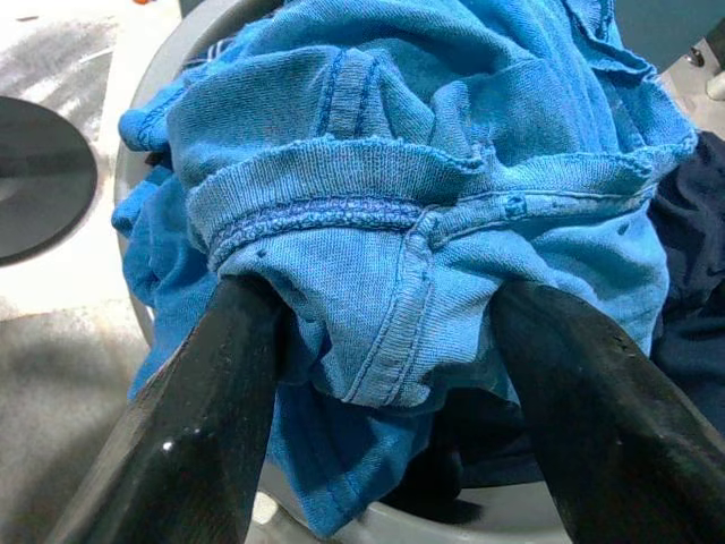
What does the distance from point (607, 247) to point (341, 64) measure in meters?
0.085

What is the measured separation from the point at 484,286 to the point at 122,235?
13.3 centimetres

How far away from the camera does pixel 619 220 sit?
0.414 feet

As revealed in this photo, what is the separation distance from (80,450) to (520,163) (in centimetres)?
74.0

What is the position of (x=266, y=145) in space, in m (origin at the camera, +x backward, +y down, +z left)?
(-0.100, -0.027, 0.022)

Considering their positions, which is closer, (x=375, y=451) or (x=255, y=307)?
(x=255, y=307)

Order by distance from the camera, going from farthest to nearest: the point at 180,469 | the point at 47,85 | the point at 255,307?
the point at 47,85
the point at 255,307
the point at 180,469

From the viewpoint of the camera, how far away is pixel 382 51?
0.344 feet

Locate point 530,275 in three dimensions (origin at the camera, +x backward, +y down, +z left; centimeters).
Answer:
(-9.9, 0.1, -3.6)

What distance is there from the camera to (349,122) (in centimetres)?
9.5

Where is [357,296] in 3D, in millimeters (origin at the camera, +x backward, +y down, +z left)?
(-87, 5, 1)

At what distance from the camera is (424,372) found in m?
0.089

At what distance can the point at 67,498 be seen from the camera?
61.5cm

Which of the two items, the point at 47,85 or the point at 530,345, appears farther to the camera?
the point at 47,85

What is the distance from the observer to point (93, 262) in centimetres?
72.7

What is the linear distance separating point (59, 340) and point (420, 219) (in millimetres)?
753

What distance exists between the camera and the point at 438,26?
105 millimetres

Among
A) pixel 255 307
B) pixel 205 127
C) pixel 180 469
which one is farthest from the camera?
pixel 205 127

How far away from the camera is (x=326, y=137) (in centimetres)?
9.4

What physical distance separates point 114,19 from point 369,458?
108.1 centimetres

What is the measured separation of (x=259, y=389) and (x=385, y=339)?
0.080ft

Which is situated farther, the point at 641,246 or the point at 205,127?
the point at 641,246

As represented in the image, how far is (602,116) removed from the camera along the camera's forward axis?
0.147 metres
